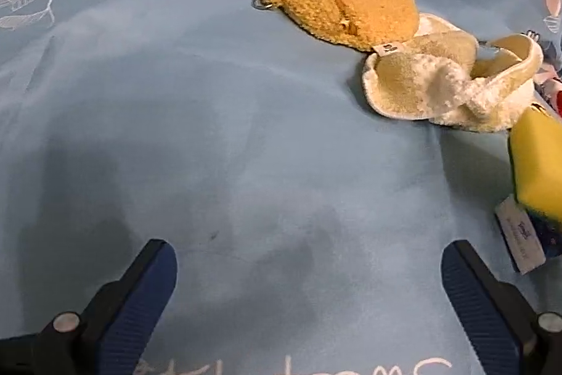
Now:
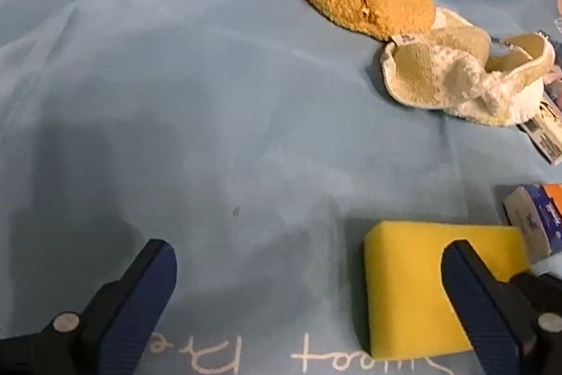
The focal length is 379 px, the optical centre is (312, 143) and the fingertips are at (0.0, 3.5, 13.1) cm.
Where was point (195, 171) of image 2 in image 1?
[172, 194]
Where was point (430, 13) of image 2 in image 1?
[413, 20]
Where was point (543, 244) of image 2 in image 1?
[537, 252]
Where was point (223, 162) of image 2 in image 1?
[202, 183]
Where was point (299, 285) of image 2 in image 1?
[280, 307]
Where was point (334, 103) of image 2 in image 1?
[315, 119]
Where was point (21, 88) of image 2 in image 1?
[2, 119]
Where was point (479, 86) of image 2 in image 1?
[462, 94]
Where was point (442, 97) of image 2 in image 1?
[425, 107]
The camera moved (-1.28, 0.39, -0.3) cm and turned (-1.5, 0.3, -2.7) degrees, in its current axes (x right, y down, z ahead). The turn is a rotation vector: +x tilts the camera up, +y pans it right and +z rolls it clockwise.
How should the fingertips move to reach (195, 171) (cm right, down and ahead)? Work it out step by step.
Same point in image 1: (172, 194)
Lens distortion: too large to triangulate
Depth ≈ 17.1 cm
Right of the camera ≈ -5.5 cm
Down from the camera ≈ 1.3 cm
Offset = (right, down, depth) - fingertips = (-5.5, 1.3, 17.1) - (0.0, 3.5, 13.1) = (-5.5, -2.2, 4.0) cm
Is that point where the fingertips would close? no
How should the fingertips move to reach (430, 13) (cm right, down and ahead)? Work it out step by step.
Same point in image 1: (413, 20)
Lens distortion: too large to triangulate
Depth ≈ 30.1 cm
Right of the camera ≈ 10.2 cm
Down from the camera ≈ -11.2 cm
Offset = (right, down, depth) - fingertips = (10.2, -11.2, 30.1) - (0.0, 3.5, 13.1) = (10.2, -14.7, 17.0) cm
Is that point where the fingertips would close? no
